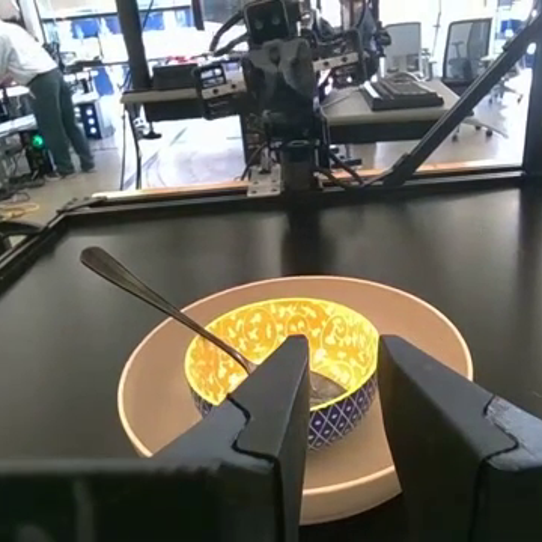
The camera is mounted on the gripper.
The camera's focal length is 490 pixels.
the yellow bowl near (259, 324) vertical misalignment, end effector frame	9 cm down.
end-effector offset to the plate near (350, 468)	2 cm right, 14 cm down and 13 cm forward.
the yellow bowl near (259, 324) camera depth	34 cm.
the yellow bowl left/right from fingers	4 cm left.
